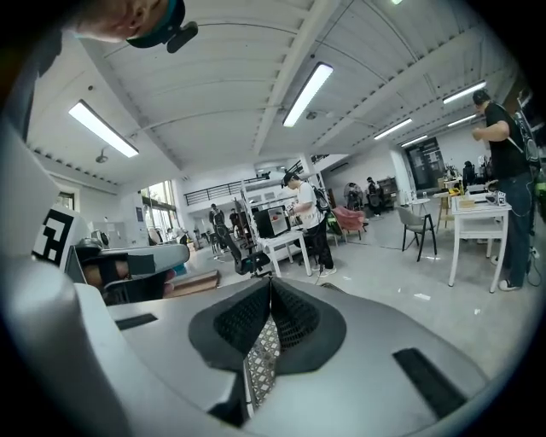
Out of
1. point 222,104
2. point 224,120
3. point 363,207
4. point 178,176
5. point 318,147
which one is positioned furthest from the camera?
point 363,207

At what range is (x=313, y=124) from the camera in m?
2.472

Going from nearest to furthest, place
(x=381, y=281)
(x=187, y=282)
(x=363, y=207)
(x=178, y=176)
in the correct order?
(x=381, y=281) → (x=187, y=282) → (x=178, y=176) → (x=363, y=207)

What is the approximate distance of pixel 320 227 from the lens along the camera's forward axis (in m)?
1.773

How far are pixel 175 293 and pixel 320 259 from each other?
112.13 inches

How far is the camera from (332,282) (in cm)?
158.1

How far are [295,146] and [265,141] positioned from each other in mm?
1036

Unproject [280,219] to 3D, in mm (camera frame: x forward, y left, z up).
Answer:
(2158, -109, -59)

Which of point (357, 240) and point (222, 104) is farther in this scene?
point (357, 240)

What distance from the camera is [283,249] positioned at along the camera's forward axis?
3.002 m

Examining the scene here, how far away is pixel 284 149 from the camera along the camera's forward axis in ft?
10.918

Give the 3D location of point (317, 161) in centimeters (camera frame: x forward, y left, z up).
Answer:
(522.5, -192.2, 238.4)

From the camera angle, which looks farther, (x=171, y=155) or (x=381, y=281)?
(x=171, y=155)

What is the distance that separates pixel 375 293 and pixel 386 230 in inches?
86.54

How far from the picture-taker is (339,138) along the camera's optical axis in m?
3.277

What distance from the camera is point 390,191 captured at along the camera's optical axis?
372.4cm

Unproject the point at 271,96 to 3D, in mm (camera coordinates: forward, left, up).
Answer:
(1479, 29, 1738)

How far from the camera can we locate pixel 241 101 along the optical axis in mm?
1500

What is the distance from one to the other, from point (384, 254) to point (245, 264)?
2297mm

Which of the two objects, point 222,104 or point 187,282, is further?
point 187,282

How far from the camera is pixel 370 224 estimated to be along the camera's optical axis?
3.310 meters

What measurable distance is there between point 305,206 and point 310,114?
1.456 meters

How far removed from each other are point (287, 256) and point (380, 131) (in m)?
4.729
